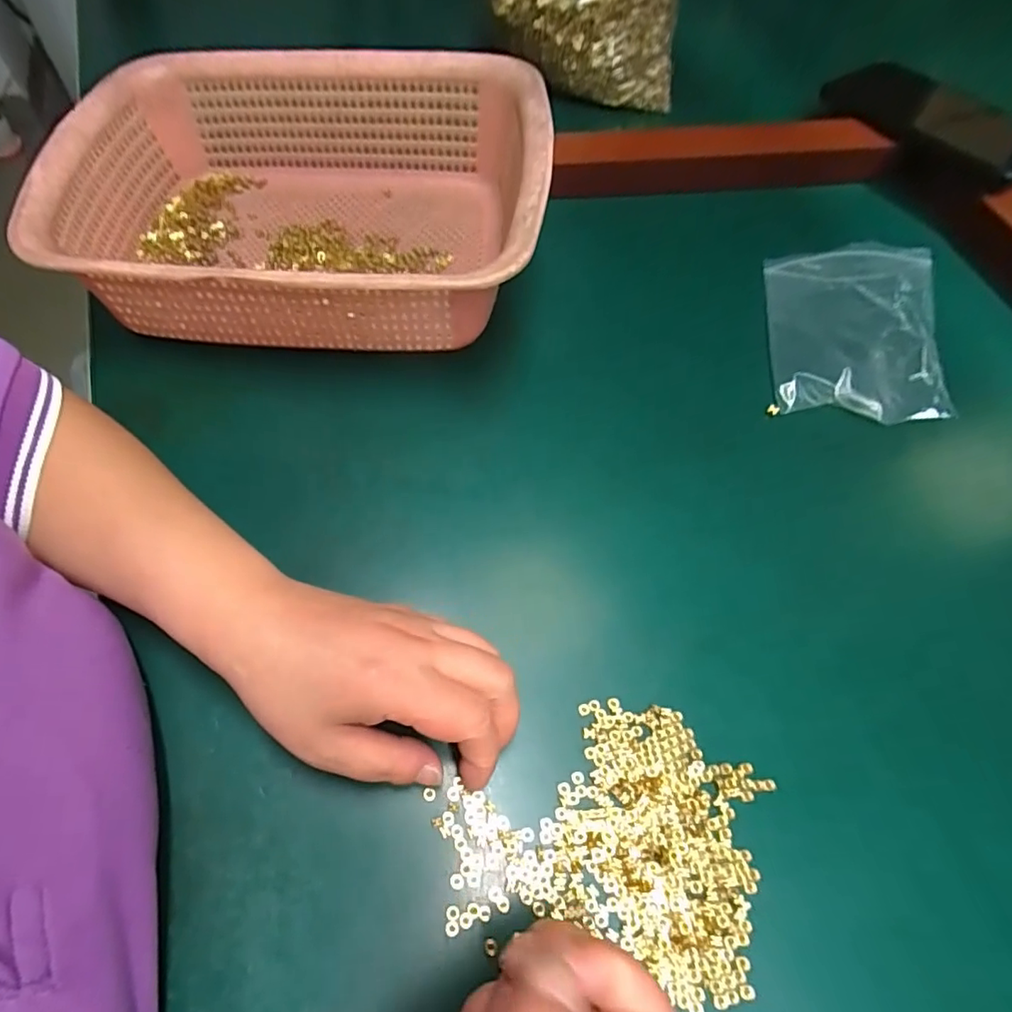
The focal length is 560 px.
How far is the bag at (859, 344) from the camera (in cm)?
36.2
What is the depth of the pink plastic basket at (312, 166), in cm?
36.2
